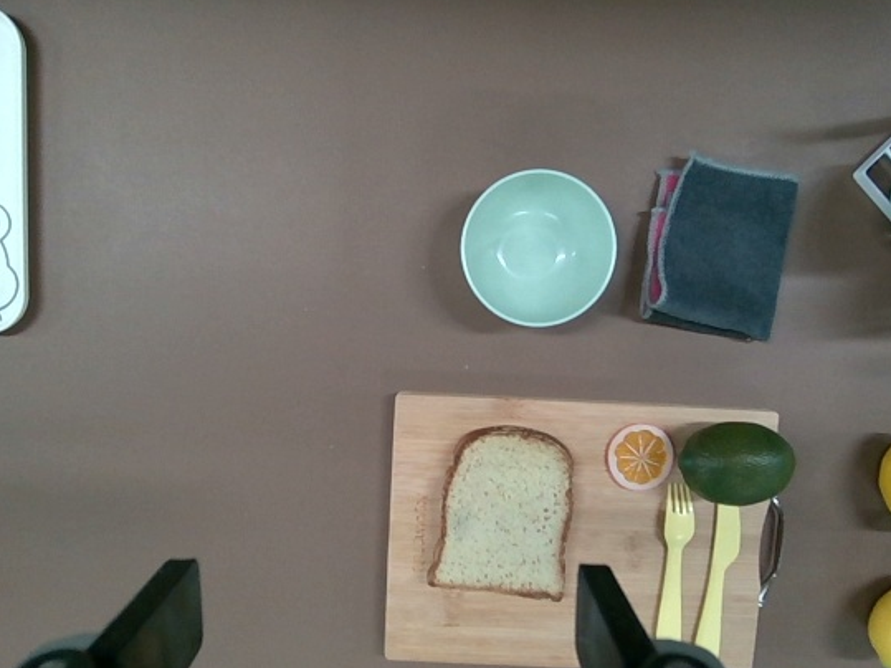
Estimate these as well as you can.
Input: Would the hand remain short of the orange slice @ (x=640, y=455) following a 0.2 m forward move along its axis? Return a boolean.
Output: True
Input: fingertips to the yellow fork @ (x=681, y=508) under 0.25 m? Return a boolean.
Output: False
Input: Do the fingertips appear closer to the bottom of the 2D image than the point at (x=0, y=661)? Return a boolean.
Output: False
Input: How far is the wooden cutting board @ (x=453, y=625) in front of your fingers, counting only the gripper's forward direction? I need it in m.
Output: 0.371
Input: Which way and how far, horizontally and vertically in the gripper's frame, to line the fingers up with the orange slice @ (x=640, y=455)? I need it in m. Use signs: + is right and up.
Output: [+0.186, -0.076]
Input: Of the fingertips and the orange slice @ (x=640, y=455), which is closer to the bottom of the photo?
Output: The fingertips
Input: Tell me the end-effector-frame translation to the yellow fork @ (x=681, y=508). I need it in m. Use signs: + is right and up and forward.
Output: [+0.222, -0.121, +0.363]
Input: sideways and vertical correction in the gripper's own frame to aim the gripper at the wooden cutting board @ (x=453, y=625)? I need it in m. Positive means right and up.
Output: [+0.029, -0.230]
